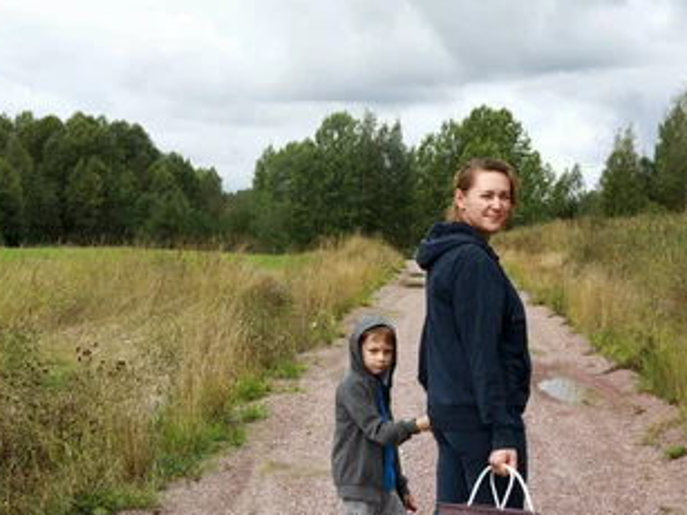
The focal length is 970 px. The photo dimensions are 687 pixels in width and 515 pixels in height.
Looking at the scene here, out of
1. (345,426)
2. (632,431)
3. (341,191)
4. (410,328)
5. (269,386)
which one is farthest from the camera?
(341,191)

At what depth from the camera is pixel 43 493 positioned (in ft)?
20.4

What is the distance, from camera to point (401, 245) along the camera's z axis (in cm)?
6419

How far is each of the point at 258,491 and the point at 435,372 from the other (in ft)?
11.2

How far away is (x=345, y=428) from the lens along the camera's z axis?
4524mm

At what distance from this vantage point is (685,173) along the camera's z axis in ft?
190

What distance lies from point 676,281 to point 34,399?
9428 mm

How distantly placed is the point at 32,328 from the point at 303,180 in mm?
52453

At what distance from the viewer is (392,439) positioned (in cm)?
426

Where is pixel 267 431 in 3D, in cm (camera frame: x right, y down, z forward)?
(-70, 159, 879)

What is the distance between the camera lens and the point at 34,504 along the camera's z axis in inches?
240

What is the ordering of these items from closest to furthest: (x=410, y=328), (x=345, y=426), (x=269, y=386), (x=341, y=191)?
(x=345, y=426), (x=269, y=386), (x=410, y=328), (x=341, y=191)

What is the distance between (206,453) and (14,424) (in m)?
1.57

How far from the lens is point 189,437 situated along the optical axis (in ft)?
25.4

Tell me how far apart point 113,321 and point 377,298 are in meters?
11.7

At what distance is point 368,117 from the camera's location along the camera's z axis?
214 feet

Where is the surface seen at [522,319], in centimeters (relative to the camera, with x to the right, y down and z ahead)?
(66, 23, 364)

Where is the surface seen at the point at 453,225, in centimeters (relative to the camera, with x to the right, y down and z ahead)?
(42, -12, 379)

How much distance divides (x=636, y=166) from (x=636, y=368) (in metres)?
54.1

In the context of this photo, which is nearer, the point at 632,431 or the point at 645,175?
the point at 632,431

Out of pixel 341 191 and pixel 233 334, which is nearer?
pixel 233 334

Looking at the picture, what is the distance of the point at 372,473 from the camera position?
445 cm

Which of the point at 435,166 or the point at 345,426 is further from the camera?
the point at 435,166
